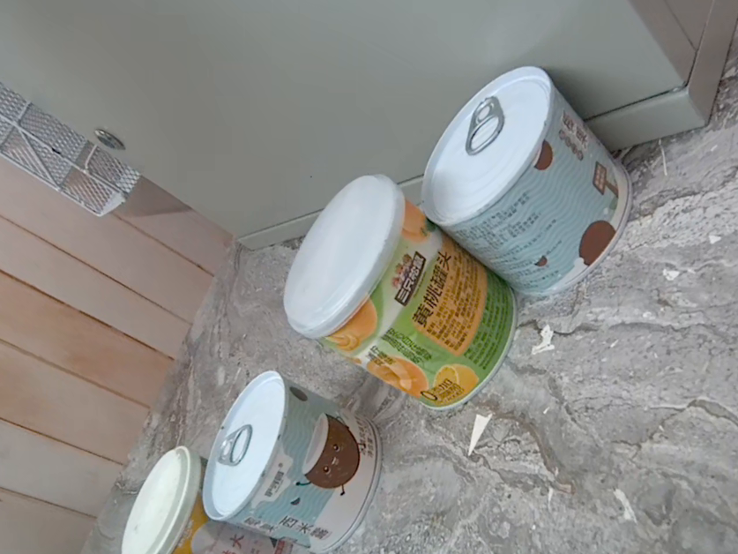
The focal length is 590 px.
In camera coordinates, the can near [525, 184] has a depth of 233 millimetres.
Taking its longest dimension, the can near [525, 184] measures about 96 millimetres.
The pale plastic lid near [348, 243] sits 257 millimetres from the camera.
